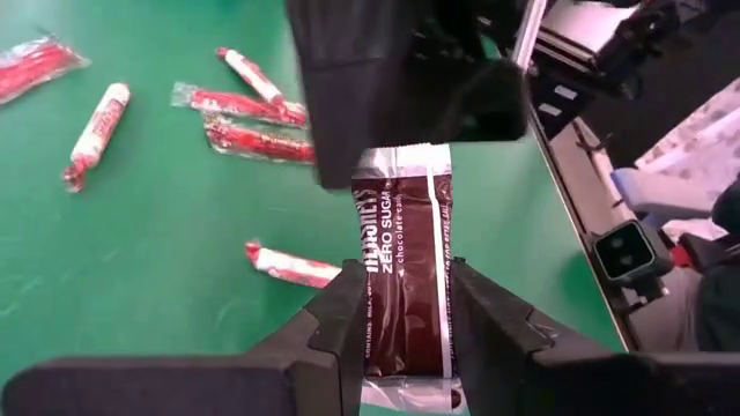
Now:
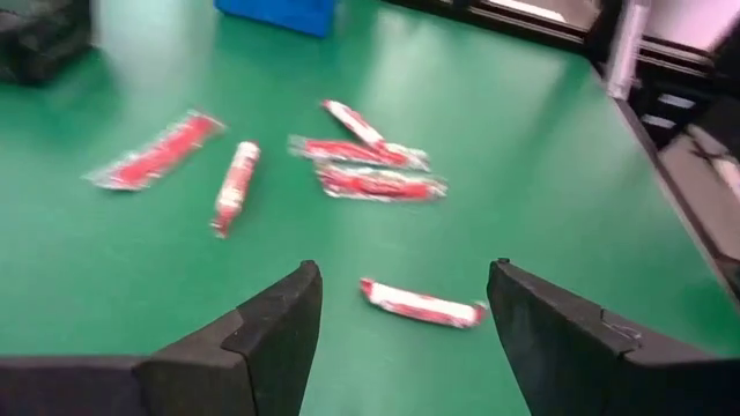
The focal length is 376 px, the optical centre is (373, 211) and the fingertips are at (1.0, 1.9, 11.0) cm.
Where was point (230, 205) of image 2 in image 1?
[88, 154]
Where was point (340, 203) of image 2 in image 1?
[227, 161]
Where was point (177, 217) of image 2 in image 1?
[12, 164]
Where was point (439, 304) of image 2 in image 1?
[330, 271]
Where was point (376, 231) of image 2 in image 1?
[265, 193]
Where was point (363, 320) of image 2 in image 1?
[244, 287]
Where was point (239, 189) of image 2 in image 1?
[101, 136]
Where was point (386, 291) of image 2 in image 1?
[273, 257]
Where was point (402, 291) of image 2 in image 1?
[291, 257]
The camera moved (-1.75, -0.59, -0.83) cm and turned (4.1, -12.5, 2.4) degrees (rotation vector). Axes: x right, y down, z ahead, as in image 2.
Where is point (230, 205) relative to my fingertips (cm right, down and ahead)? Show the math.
Match in image 1: (88, 154)
Lens distortion: small, but the point shifts too little to triangulate reliably
Estimated depth ≈ 23.9 cm
Right of the camera = (x - centre x) × depth / focal length = (230 - 373) × 23.9 / 376 = -9.1 cm
Down from the camera = (y - centre y) × depth / focal length = (205 - 211) × 23.9 / 376 = -0.4 cm
Offset = (right, down, depth) - fingertips = (-9.1, -0.4, 23.9) - (1.0, 1.9, 11.0) = (-10.1, -2.3, 12.9) cm
Is that point where the fingertips would close? no
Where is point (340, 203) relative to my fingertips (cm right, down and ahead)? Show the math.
Match in image 1: (227, 161)
Lens distortion: small
With the camera's turn undone = (227, 161) rotated by (-4.1, 12.5, -2.4) degrees = (315, 194)
Parallax in x = 315 - 340 = -25 px
Pixels from centre = 315 - 373 = -58 px
Depth = (focal length × move right - pixels from centre × move ahead) / parallax = (376 × (-1.75) - (-58) × (-0.83)) / (-25) = (-658 - 48.14) / (-25) = -706.14 / (-25) = 28.2 cm
Right of the camera = (x - centre x) × depth / focal length = (340 - 373) × 28.2 / 376 = -2.5 cm
Down from the camera = (y - centre y) × depth / focal length = (203 - 211) × 28.2 / 376 = -0.6 cm
Offset = (right, down, depth) - fingertips = (-2.5, -0.6, 28.2) - (1.0, 1.9, 11.0) = (-3.5, -2.5, 17.2) cm
Is that point where the fingertips would close? no
